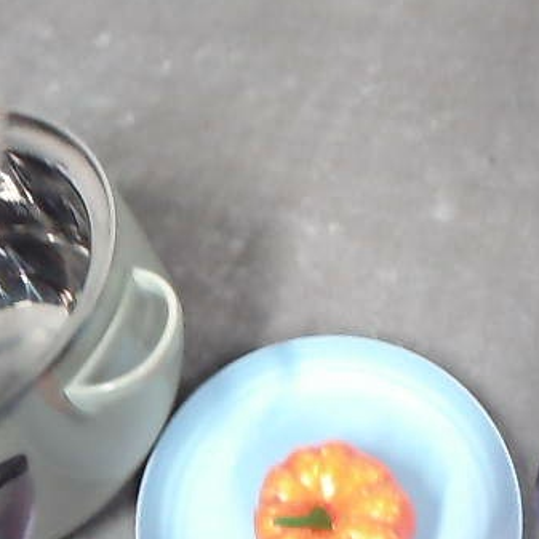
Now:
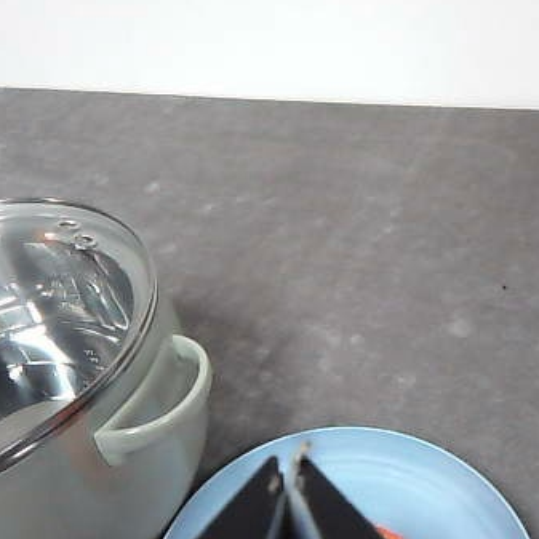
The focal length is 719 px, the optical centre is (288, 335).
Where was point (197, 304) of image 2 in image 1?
[164, 190]
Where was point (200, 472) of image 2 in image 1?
[182, 384]
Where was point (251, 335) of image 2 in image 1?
[224, 225]
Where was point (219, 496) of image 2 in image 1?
[201, 412]
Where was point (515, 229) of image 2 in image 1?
[506, 87]
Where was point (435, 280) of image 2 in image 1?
[418, 154]
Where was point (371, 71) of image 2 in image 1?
out of view
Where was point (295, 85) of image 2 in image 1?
out of view
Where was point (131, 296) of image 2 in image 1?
[89, 220]
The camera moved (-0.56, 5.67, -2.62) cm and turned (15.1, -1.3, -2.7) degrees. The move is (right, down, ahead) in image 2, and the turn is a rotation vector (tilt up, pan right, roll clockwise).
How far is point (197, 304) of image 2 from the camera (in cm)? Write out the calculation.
In image 1: (164, 190)
Lens distortion: small
Corrected for the turn = (164, 190) rotated by (-15.1, 1.3, 2.7) degrees = (185, 376)
Parallax in y = 376 - 304 = 72 px
Pixels from centre = 376 - 335 = 41 px
Depth = (focal length * move down - pixels from centre * move ahead) / parallax = (719 * 5.67 - 41 * (-2.62)) / 72 = (4076.73 - (-107.42)) / 72 = 4184.15 / 72 = 58.1 cm
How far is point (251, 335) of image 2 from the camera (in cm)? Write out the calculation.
In image 1: (224, 225)
Lens distortion: small
Corrected for the turn = (224, 225) rotated by (-15.1, 1.3, 2.7) degrees = (242, 413)
Parallax in y = 413 - 335 = 78 px
Pixels from centre = 413 - 335 = 78 px
Depth = (focal length * move down - pixels from centre * move ahead) / parallax = (719 * 5.67 - 78 * (-2.62)) / 78 = (4076.73 - (-204.36)) / 78 = 4281.09 / 78 = 54.9 cm
